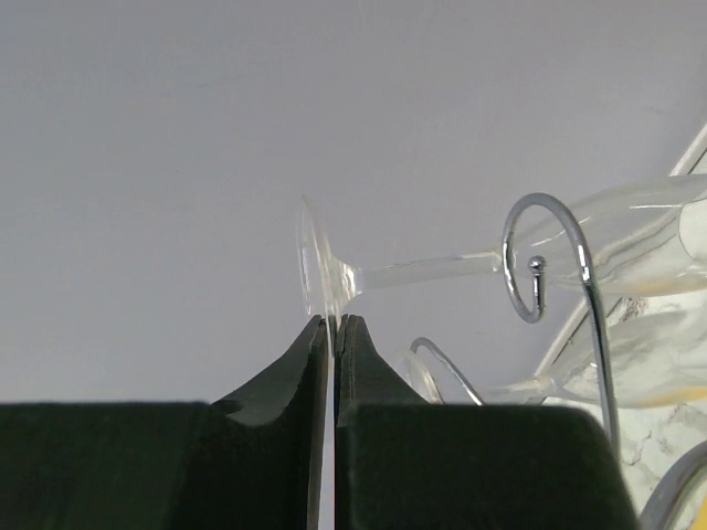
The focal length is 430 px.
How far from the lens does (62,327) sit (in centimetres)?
41.3

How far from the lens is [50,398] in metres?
0.468

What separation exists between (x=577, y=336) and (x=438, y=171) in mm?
343

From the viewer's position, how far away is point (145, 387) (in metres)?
0.488

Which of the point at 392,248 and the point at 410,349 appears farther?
the point at 410,349

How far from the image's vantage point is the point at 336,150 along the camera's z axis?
0.357 meters

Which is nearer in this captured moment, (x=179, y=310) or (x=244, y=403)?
(x=244, y=403)

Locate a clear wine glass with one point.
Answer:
(420, 268)

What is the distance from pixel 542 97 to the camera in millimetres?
363

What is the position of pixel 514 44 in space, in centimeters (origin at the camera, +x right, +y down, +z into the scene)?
(12.0, -17.4, 32.9)

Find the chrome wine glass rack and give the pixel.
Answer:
(538,265)

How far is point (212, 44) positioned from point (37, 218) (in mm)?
199

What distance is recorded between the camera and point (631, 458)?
48.8cm

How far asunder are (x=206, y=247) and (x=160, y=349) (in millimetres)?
143

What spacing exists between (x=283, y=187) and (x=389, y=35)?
0.143 metres

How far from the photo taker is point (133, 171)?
0.333m

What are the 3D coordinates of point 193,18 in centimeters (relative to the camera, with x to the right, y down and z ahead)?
(-10.6, -16.4, 27.8)

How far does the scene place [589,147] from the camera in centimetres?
40.6

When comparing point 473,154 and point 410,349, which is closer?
point 473,154
